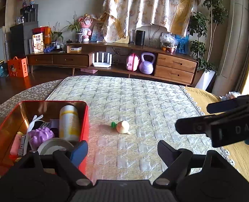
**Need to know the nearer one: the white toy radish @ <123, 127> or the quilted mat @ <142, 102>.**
white toy radish

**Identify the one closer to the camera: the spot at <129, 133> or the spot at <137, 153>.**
spot at <137, 153>

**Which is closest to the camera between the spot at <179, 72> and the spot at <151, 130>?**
spot at <151, 130>

